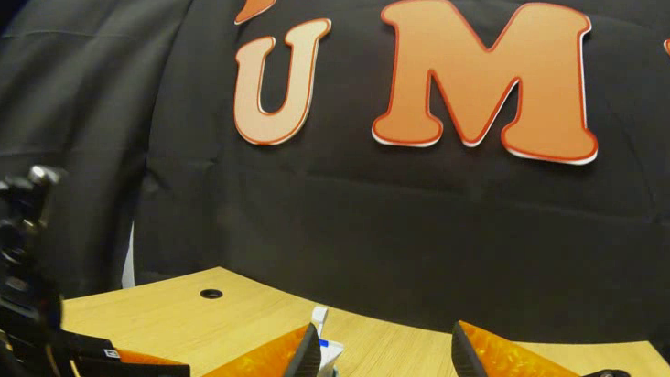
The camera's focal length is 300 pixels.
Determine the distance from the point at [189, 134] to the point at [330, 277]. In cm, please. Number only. 56.9
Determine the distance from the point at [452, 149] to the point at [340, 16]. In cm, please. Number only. 37.8
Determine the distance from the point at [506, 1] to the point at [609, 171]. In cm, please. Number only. 34.9
